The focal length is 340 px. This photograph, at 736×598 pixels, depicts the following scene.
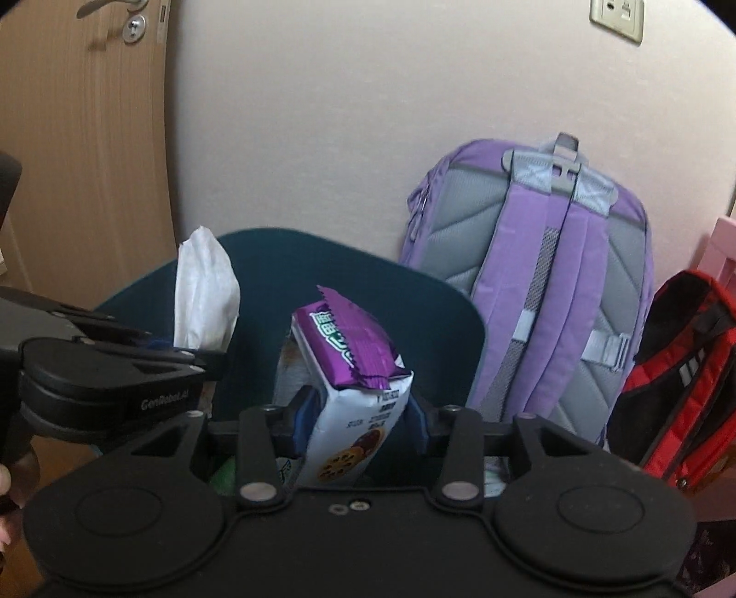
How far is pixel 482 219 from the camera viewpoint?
14.22 inches

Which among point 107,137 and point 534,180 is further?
point 107,137

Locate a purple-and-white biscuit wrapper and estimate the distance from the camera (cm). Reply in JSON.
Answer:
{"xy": [350, 368], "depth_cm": 11.6}

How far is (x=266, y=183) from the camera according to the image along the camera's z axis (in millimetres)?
559

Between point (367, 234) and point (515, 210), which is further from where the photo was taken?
point (367, 234)

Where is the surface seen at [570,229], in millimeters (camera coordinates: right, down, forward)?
(231, -94, 326)

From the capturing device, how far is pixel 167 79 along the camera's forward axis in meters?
0.472

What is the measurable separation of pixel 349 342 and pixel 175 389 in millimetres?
70

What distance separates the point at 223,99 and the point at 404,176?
355 mm

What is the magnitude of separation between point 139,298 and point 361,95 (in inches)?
16.19

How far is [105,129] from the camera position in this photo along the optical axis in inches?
16.96

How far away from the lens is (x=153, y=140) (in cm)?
45.8

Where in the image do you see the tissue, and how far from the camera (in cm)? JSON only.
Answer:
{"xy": [205, 295], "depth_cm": 18.7}

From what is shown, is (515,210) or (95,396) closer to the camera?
(95,396)

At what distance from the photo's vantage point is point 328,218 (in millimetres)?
564

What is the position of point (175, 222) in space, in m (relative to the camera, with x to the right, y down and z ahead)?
(-0.428, -0.205, 0.673)

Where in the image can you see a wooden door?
(83, 138)

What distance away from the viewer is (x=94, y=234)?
0.571 m

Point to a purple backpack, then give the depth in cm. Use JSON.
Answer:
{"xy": [543, 258], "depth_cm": 34.2}

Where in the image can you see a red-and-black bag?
[681, 382]

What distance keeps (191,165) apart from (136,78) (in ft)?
0.746

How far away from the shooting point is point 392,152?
0.467 meters
